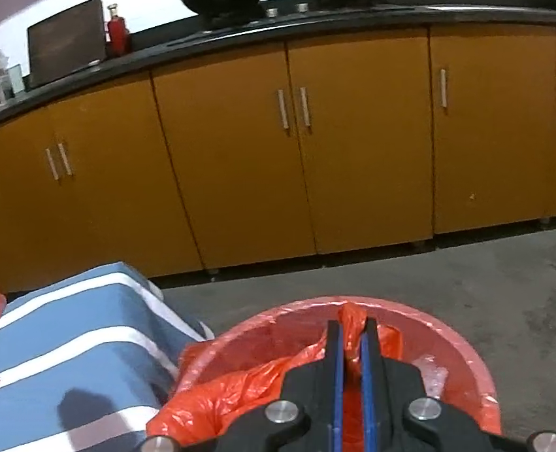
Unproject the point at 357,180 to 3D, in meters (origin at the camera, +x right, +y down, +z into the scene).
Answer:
(0.230, -0.132, 1.149)

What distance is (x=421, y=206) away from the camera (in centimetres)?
118.0

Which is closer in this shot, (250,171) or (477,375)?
(477,375)

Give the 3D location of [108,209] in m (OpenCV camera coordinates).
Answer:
(-0.557, -0.054, 1.231)

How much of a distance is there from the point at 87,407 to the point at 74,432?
0.103 feet

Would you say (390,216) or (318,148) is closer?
(318,148)

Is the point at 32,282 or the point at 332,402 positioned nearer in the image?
the point at 332,402

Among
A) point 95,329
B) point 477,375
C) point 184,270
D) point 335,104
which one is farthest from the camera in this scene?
point 184,270

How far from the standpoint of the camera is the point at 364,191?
1167 mm

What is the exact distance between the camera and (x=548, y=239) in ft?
3.84

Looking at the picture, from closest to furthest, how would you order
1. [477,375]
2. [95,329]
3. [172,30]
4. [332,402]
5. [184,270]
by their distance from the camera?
[332,402], [477,375], [95,329], [184,270], [172,30]

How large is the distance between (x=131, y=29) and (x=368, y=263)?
1.34 meters

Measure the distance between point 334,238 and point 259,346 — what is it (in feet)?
2.85

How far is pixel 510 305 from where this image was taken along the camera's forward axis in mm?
972

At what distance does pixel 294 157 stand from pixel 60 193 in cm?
79.5

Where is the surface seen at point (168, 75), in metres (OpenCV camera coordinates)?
(-0.314, -0.407, 1.025)

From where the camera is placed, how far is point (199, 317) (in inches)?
48.55

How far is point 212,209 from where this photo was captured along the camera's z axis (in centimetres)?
122.0

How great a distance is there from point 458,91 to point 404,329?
0.86 metres

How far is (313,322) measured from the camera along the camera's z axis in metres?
0.42

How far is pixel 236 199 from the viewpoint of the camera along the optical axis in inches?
47.24

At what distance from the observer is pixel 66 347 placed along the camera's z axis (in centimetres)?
42.6

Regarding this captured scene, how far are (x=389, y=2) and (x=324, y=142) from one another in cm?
74.5
